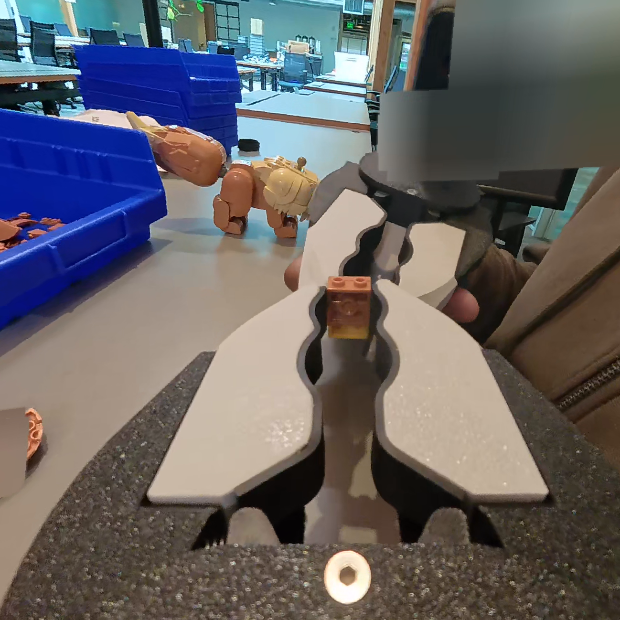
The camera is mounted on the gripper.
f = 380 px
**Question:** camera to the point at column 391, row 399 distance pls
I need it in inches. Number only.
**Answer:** 3.1

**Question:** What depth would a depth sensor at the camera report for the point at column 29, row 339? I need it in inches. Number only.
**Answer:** 11.0

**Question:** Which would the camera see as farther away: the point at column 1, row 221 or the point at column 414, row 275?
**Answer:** point at column 1, row 221

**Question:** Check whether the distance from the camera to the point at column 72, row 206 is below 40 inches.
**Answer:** Yes.

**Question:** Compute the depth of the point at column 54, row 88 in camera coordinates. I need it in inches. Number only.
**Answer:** 103.6

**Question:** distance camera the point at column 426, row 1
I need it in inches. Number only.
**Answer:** 54.7

